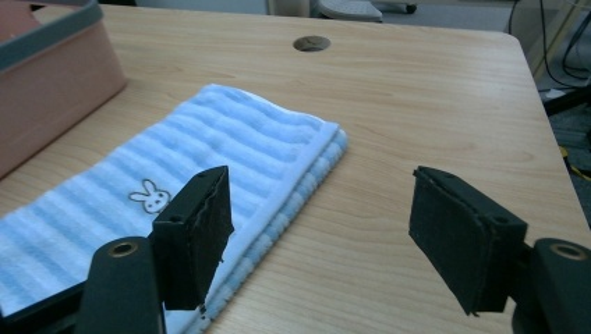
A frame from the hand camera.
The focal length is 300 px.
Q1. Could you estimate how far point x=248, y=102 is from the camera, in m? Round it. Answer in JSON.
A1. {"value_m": 0.27}

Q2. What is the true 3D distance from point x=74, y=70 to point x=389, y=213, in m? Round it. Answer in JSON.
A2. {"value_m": 0.31}

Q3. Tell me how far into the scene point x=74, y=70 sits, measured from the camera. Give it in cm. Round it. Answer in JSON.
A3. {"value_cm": 28}

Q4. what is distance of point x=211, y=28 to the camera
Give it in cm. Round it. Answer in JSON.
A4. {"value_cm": 46}

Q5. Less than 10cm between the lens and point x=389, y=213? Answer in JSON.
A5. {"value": false}

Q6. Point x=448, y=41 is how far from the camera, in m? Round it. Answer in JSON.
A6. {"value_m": 0.38}

